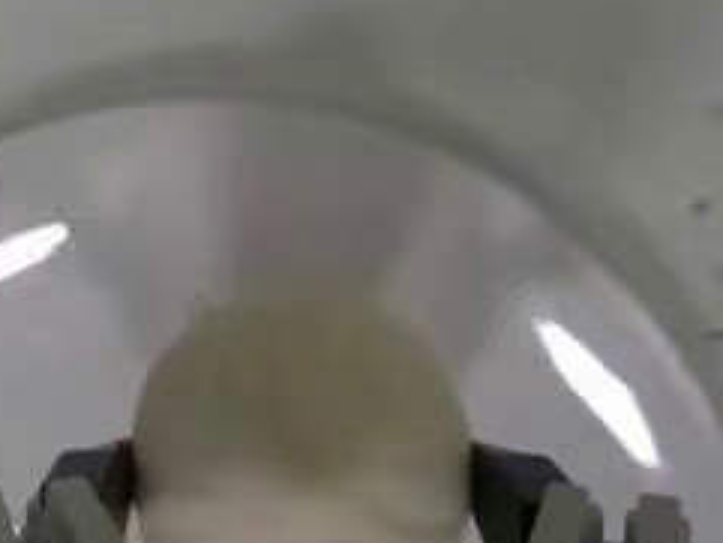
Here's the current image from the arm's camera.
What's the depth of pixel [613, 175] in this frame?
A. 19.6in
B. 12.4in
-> B
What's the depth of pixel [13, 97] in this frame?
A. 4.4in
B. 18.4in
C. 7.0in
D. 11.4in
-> D
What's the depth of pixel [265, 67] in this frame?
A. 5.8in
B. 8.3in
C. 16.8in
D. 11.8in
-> D
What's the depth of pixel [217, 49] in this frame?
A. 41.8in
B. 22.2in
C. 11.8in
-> C
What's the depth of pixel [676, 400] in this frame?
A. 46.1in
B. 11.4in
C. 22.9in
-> B
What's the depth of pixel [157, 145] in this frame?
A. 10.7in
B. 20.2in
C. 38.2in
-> A
